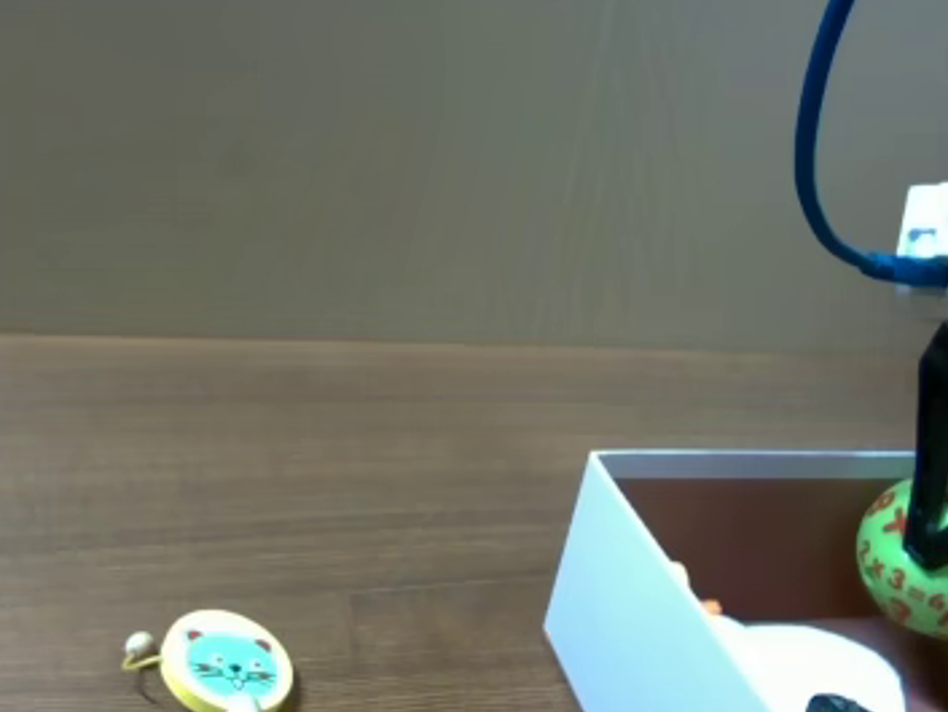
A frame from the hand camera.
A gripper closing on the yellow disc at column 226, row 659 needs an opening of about 49 millimeters.
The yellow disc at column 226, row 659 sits 323 millimeters from the camera.
